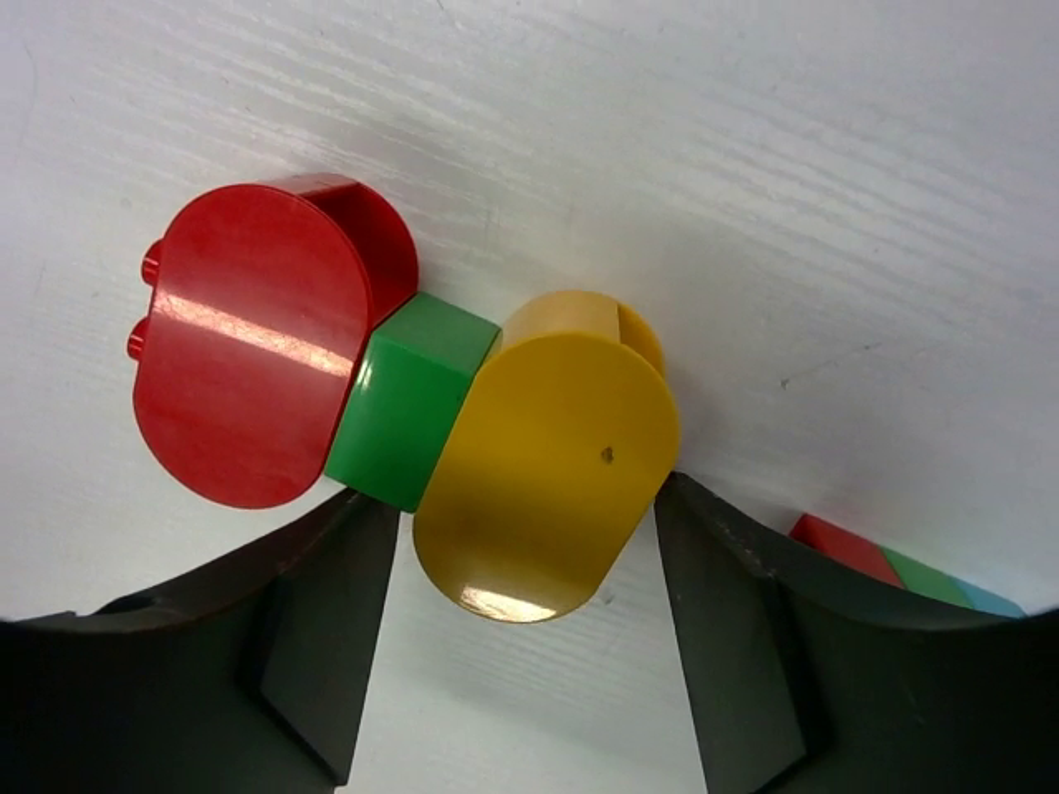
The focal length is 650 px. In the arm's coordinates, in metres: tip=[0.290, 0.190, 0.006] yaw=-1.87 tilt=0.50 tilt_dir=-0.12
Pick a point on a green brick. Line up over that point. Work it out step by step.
Green brick: at (424, 354)
Going straight down, the gripper lands at: (524, 485)
Error right in the picture ~ -0.014 m
Error up in the picture ~ 0.039 m
Picture right, in the arm's axes = (cos(yaw), sin(yaw)) = (cos(-1.87), sin(-1.87)) = (-0.295, -0.956)
Picture up, in the arm's axes = (-sin(yaw), cos(yaw)) = (0.956, -0.295)
Move = error right * picture right + error up * picture up = -0.014 * (-0.295, -0.956) + 0.039 * (0.956, -0.295) = (0.041, 0.002) m
Target = tip + move = (0.290, 0.190) + (0.041, 0.002) = (0.331, 0.192) m
Length of the move = sqrt(0.041**2 + 0.002**2) = 0.041 m
Lined up to begin with (within 0.02 m)? 0.041 >= 0.02, so no
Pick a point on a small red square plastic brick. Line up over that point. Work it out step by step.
Small red square plastic brick: at (829, 538)
Going straight down, the gripper lands at: (524, 485)
Error right in the picture ~ 0.068 m
Error up in the picture ~ -0.009 m
Picture right, in the arm's axes = (cos(yaw), sin(yaw)) = (cos(-1.87), sin(-1.87)) = (-0.295, -0.956)
Picture up, in the arm's axes = (-sin(yaw), cos(yaw)) = (0.956, -0.295)
Move = error right * picture right + error up * picture up = 0.068 * (-0.295, -0.956) + (-0.009) * (0.956, -0.295) = (-0.029, -0.062) m
Target = tip + move = (0.290, 0.190) + (-0.029, -0.062) = (0.261, 0.128) m
Length of the move = sqrt((-0.029)**2 + (-0.062)**2) = 0.068 m
Lined up to begin with (within 0.02 m)? 0.068 >= 0.02, so no
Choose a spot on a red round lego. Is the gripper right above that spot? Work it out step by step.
Red round lego: at (273, 280)
Going straight down, the gripper lands at: (524, 485)
Error right in the picture ~ -0.038 m
Error up in the picture ~ 0.052 m
Picture right, in the arm's axes = (cos(yaw), sin(yaw)) = (cos(-1.87), sin(-1.87)) = (-0.295, -0.956)
Picture up, in the arm's axes = (-sin(yaw), cos(yaw)) = (0.956, -0.295)
Move = error right * picture right + error up * picture up = -0.038 * (-0.295, -0.956) + 0.052 * (0.956, -0.295) = (0.061, 0.021) m
Target = tip + move = (0.290, 0.190) + (0.061, 0.021) = (0.351, 0.211) m
Length of the move = sqrt(0.061**2 + 0.021**2) = 0.065 m
Lined up (within 0.02 m)? 0.065 >= 0.02, so no
